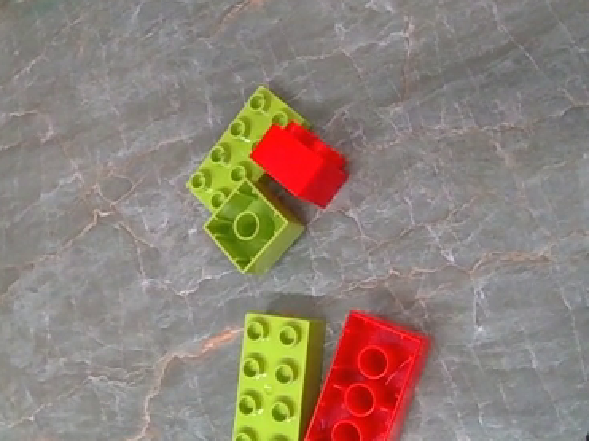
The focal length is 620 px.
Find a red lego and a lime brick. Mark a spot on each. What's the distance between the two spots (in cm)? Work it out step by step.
Red lego: pixel (378, 363), depth ≈ 25.5 cm
Lime brick: pixel (282, 347), depth ≈ 27.0 cm
Offset across the image ≈ 3.9 cm
Depth offset = 27.0 - 25.5 = 1.5 cm
Total distance = sqrt(offset across the image^2 + depth offset^2) = sqrt(3.9^2 + 1.5^2) = 4.2 cm
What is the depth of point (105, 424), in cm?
33.1
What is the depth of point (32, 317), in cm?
36.5
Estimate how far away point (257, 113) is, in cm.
30.2
